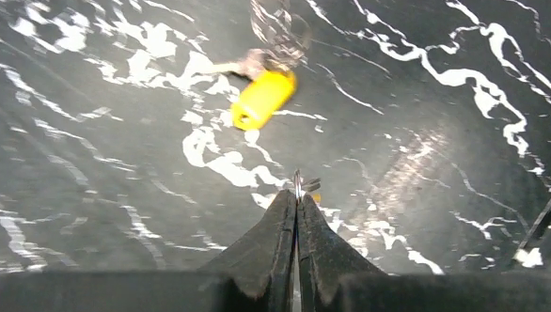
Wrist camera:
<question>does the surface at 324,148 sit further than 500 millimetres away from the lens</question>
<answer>no</answer>
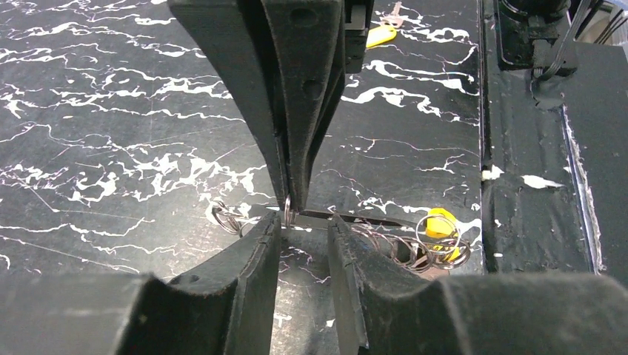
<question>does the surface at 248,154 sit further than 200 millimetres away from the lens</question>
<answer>yes</answer>
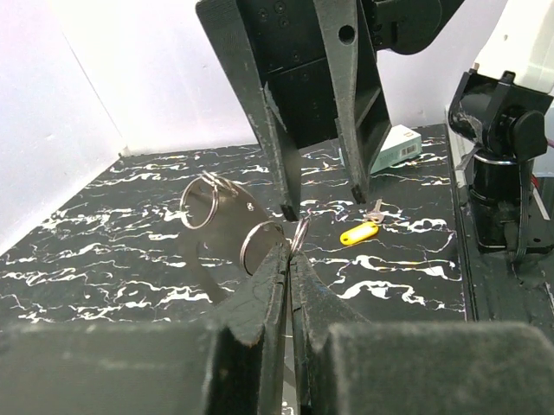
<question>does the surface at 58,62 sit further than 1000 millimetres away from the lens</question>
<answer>no</answer>
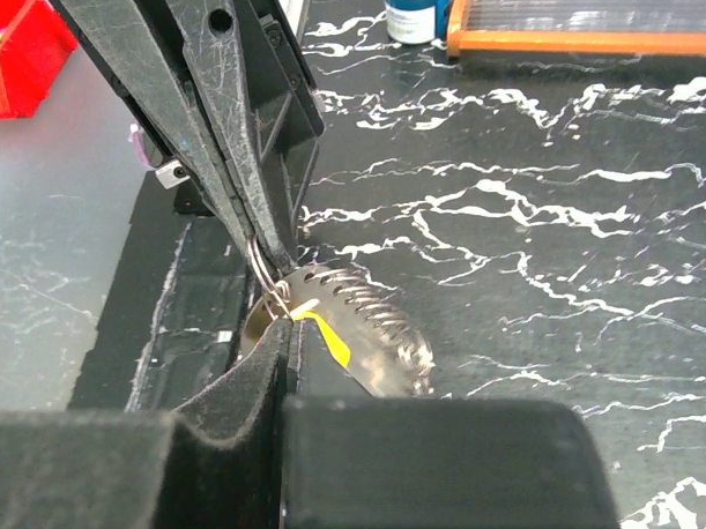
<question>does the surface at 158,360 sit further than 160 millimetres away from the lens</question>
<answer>yes</answer>
